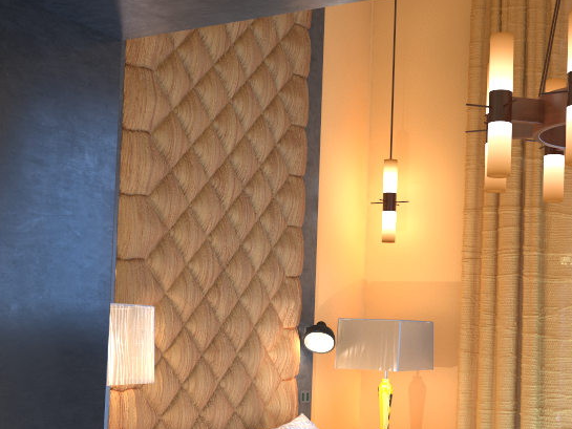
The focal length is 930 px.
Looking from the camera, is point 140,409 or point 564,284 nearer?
point 140,409

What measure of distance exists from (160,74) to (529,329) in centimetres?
256

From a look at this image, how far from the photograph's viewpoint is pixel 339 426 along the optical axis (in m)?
5.89

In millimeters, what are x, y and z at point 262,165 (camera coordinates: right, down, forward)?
(-124, -267, 5152)

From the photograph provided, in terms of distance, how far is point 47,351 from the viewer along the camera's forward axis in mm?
2280

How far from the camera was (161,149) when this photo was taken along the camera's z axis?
4.46m

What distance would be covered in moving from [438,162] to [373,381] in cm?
150

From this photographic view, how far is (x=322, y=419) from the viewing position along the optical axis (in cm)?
571

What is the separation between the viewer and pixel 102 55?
8.15 ft

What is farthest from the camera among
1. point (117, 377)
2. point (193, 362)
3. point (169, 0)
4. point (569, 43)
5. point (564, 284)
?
point (564, 284)

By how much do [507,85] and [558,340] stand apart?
2.34 m

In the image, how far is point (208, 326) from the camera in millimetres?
4641

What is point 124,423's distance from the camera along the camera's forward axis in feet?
13.6

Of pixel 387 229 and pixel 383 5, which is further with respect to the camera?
pixel 383 5

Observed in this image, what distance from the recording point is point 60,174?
92.3 inches

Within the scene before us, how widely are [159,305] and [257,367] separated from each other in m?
0.85

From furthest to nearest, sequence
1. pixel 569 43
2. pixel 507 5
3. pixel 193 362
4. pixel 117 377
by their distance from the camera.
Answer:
1. pixel 507 5
2. pixel 193 362
3. pixel 117 377
4. pixel 569 43

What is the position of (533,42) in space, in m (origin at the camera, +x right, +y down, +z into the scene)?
(1.48, -1.03, 5.57)

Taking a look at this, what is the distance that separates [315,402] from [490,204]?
63.5 inches

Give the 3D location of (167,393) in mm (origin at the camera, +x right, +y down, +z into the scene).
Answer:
(-556, 843, 4369)

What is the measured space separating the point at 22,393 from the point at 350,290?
3.99 metres

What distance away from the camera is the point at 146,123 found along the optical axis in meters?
4.34

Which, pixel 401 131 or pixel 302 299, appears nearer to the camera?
pixel 302 299
